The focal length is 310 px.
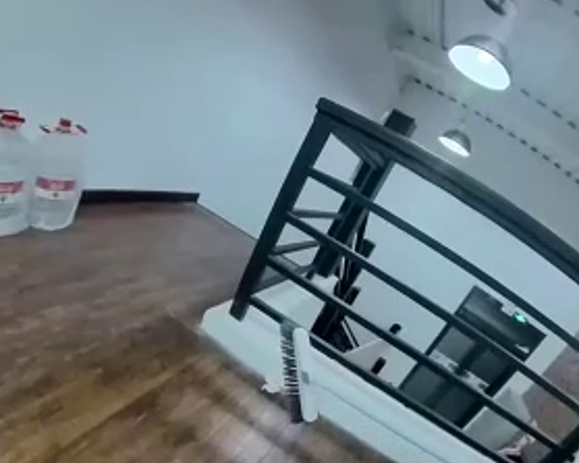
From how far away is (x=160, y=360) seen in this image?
1000 millimetres

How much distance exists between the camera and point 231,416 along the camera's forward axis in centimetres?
88.6

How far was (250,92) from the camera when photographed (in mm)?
2707

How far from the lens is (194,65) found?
2.119m

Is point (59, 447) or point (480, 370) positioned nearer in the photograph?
point (59, 447)

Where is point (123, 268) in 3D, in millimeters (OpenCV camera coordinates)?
(-787, 143, 1439)

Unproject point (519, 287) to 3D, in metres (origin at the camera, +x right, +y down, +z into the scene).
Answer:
(3.993, 0.768, 4.547)

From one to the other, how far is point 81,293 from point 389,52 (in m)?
4.707

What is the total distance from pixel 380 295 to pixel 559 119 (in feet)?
12.690

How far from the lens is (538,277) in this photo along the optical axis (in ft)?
14.600

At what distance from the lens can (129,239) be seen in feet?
5.721

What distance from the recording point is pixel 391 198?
17.864ft

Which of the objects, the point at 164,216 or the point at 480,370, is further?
the point at 480,370

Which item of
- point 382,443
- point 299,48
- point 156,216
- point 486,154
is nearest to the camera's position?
point 382,443

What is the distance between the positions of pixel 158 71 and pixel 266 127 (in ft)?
4.463

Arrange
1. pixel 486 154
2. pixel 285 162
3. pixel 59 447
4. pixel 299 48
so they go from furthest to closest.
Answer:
pixel 486 154 > pixel 285 162 > pixel 299 48 > pixel 59 447

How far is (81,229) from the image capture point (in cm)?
162.0

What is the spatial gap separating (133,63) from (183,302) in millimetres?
1394

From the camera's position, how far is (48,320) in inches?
37.22

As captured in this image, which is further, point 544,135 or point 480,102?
point 480,102

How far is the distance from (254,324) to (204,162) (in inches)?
71.28

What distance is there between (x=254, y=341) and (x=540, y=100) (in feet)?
15.350

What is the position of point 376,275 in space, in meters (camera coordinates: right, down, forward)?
(0.294, 0.140, 1.033)
